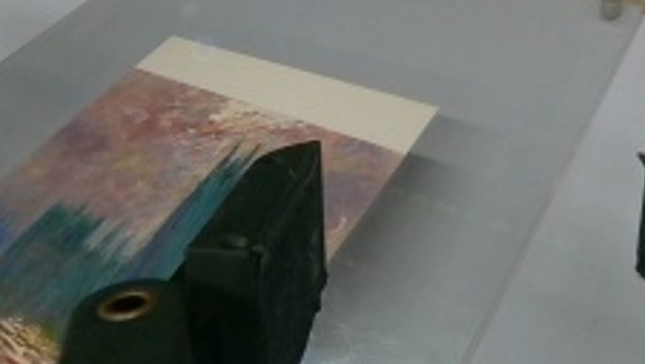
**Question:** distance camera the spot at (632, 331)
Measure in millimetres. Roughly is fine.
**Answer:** 169 millimeters

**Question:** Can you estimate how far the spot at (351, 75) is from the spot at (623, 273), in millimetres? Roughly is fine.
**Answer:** 135 millimeters

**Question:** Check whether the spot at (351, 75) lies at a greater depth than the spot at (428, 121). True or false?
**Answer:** True

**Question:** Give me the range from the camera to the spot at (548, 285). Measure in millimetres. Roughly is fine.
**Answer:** 185 millimeters

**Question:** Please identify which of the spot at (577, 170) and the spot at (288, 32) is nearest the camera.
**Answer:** The spot at (577, 170)

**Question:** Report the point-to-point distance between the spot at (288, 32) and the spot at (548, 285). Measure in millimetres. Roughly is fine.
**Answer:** 166 millimeters

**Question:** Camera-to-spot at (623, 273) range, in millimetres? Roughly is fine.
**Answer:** 178 millimeters

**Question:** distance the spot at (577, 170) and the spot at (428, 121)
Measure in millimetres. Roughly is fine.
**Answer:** 54 millimeters

